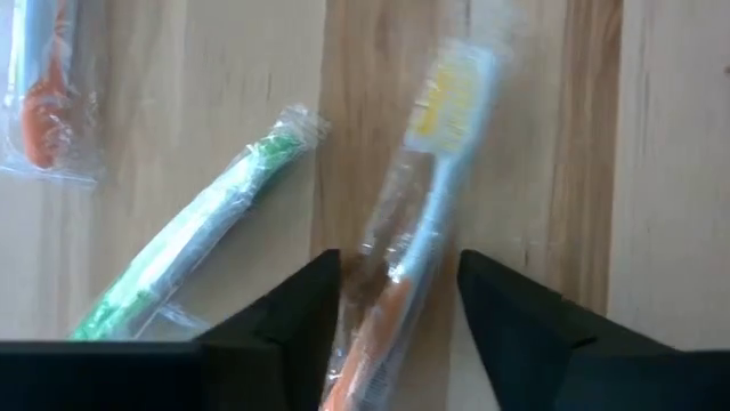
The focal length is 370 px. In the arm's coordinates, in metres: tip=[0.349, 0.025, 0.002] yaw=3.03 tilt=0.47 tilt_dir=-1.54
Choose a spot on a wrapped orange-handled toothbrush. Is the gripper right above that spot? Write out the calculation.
Wrapped orange-handled toothbrush: pixel (421, 219)
Going straight down, the gripper lands at: (401, 273)
Gap right in the image ≈ 0.005 m
Gap up in the image ≈ 0.015 m
Image right, in the arm's axes = (cos(yaw), sin(yaw)) = (cos(3.03), sin(3.03)) = (-0.994, 0.111)
Image up, in the arm's axes = (-sin(yaw), cos(yaw)) = (-0.111, -0.994)
Move = gap right · image right + gap up · image up = 0.005 · (-0.994, 0.111) + 0.015 · (-0.111, -0.994) = (-0.007, -0.014) m
Goal = tip + move = (0.349, 0.025) + (-0.007, -0.014) = (0.342, 0.011) m
Distance to move = √((-0.007)² + (-0.014)²) = 0.016 m
Lined up (within 0.02 m)? 0.016 < 0.02, so yes
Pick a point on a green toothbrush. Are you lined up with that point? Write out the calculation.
Green toothbrush: pixel (195, 233)
Going straight down, the gripper lands at: (401, 273)
Gap right in the image ≈ -0.055 m
Gap up in the image ≈ 0.011 m
Image right, in the arm's axes = (cos(yaw), sin(yaw)) = (cos(3.03), sin(3.03)) = (-0.994, 0.111)
Image up, in the arm's axes = (-sin(yaw), cos(yaw)) = (-0.111, -0.994)
Move = gap right · image right + gap up · image up = -0.055 · (-0.994, 0.111) + 0.011 · (-0.111, -0.994) = (0.053, -0.017) m
Goal = tip + move = (0.349, 0.025) + (0.053, -0.017) = (0.402, 0.008) m
Distance to move = √(0.053² + (-0.017)²) = 0.056 m
Lined up (within 0.02 m)? 0.056 ≥ 0.02, so no
